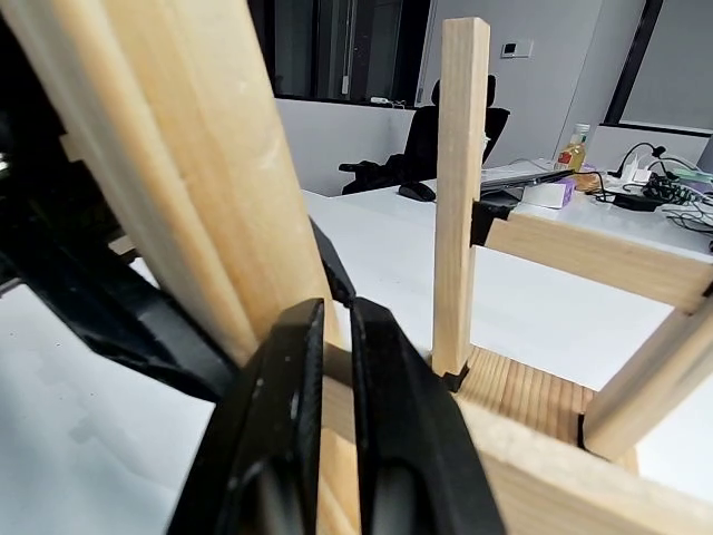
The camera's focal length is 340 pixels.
Question: Depth of point 456,245 from the viewer, in cm? Format: JSON
Answer: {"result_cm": 20.8}

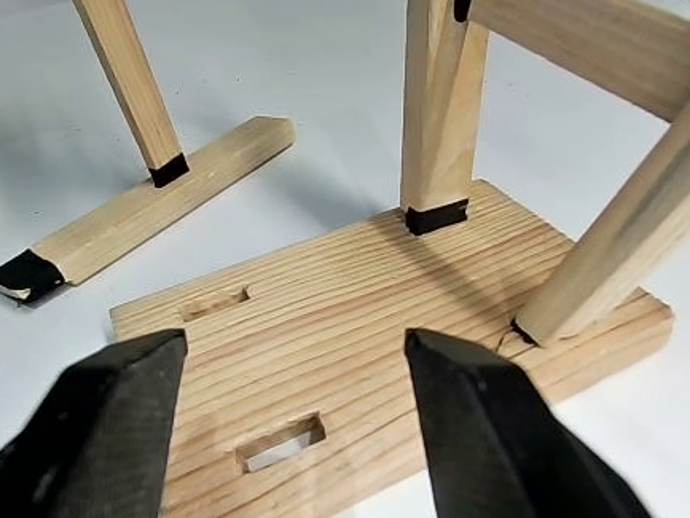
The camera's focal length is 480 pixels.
Question: Depth of point 268,190 from the viewer, in cm? Format: JSON
Answer: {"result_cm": 35.2}

